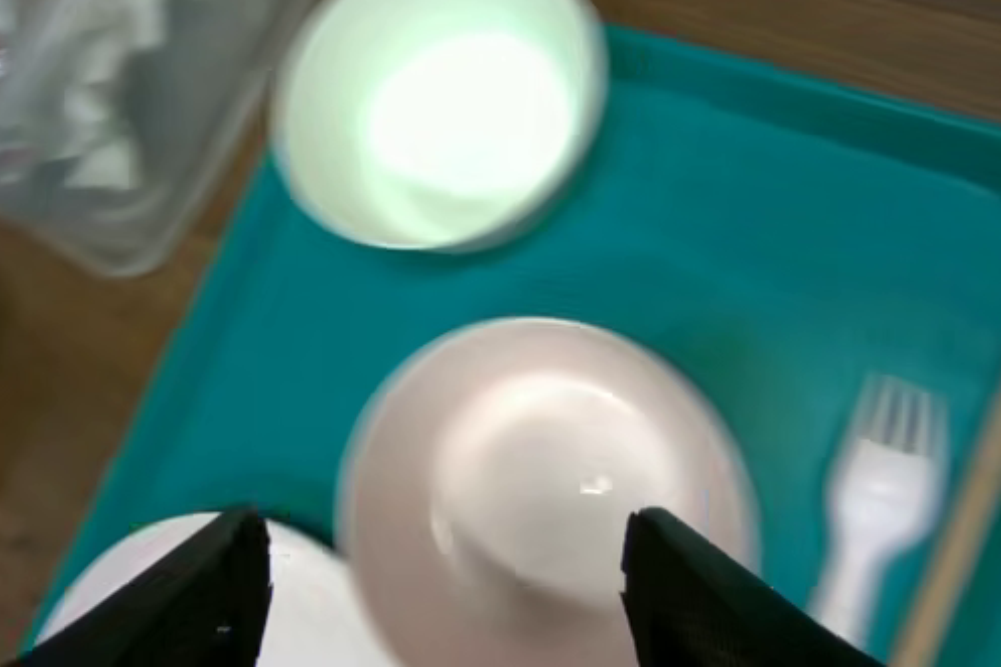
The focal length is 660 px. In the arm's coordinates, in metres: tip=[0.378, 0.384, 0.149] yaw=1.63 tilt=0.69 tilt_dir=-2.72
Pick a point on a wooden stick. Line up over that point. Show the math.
Wooden stick: at (985, 448)
Spot straight below the gripper: (560, 482)
Gap right in the image ≈ 0.130 m
Gap up in the image ≈ 0.013 m
Image right, in the arm's axes = (cos(yaw), sin(yaw)) = (cos(1.63), sin(1.63)) = (-0.059, 0.998)
Image up, in the arm's axes = (-sin(yaw), cos(yaw)) = (-0.998, -0.059)
Move = gap right · image right + gap up · image up = 0.130 · (-0.059, 0.998) + 0.013 · (-0.998, -0.059) = (-0.021, 0.129) m
Target = tip + move = (0.378, 0.384) + (-0.021, 0.129) = (0.357, 0.513) m
Distance to move = √((-0.021)² + 0.129²) = 0.131 m
Lined up to begin with (within 0.02 m)? 0.131 ≥ 0.02, so no
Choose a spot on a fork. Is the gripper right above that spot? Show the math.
Fork: at (875, 474)
Spot straight below the gripper: (560, 482)
Gap right in the image ≈ 0.099 m
Gap up in the image ≈ 0.004 m
Image right, in the arm's axes = (cos(yaw), sin(yaw)) = (cos(1.63), sin(1.63)) = (-0.059, 0.998)
Image up, in the arm's axes = (-sin(yaw), cos(yaw)) = (-0.998, -0.059)
Move = gap right · image right + gap up · image up = 0.099 · (-0.059, 0.998) + 0.004 · (-0.998, -0.059) = (-0.010, 0.099) m
Target = tip + move = (0.378, 0.384) + (-0.010, 0.099) = (0.368, 0.483) m
Distance to move = √((-0.010)² + 0.099²) = 0.100 m
Lined up (within 0.02 m)? 0.100 ≥ 0.02, so no
